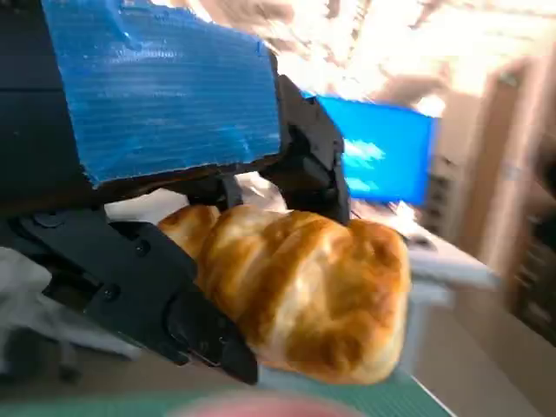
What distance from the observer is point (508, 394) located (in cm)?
169.3

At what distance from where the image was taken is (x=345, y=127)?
3.884ft

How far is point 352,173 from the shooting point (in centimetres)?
120.4

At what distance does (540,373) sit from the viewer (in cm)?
196.1

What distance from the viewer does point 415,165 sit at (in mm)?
1249

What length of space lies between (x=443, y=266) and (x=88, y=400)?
35.14 inches

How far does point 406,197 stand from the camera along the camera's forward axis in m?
1.254

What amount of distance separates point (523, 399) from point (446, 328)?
69.2cm

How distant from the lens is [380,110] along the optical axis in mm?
1206

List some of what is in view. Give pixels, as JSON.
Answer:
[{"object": "bread roll", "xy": [304, 295]}]

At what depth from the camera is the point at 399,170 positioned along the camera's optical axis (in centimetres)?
124.1

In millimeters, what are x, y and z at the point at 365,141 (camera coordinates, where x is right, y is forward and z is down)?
(313, 1204, -246)

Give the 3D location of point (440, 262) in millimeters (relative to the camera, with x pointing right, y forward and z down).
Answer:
(457, 946, 145)
